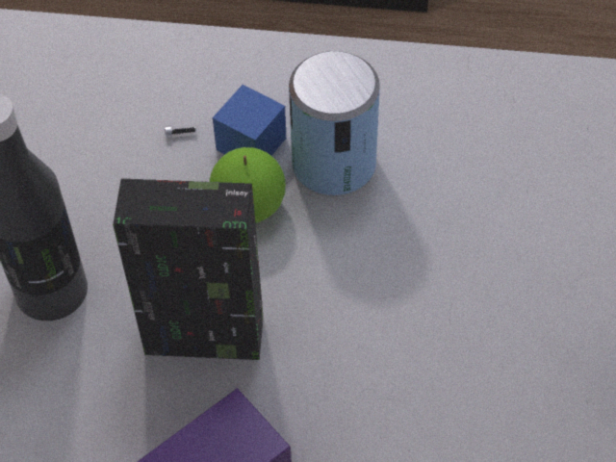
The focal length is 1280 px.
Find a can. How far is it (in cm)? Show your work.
Position in the image: (334, 122)
Opposite edges: (334, 51), (334, 194)
Size in the image = 194 - 51 = 143 px
Actual size ≈ 12.5 cm
Depth = focal length · actual size / size in the image = 1280 · 12.5 / 143 = 111.9 cm
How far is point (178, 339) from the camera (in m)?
0.998
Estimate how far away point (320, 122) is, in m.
1.026
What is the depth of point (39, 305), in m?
1.023
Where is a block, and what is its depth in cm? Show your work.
Position in the image: (249, 122)
Opposite edges: (213, 119), (285, 120)
Size in the image = √((285 - 213)² + (120 - 119)²) = 72 px
Actual size ≈ 6.4 cm
Depth = focal length · actual size / size in the image = 1280 · 6.4 / 72 = 113.8 cm
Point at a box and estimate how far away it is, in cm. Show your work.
Position in the image: (192, 267)
Opposite edges: (123, 266), (259, 271)
Size in the image = √((259 - 123)² + (271 - 266)²) = 136 px
Actual size ≈ 10.1 cm
Depth = focal length · actual size / size in the image = 1280 · 10.1 / 136 = 95.1 cm
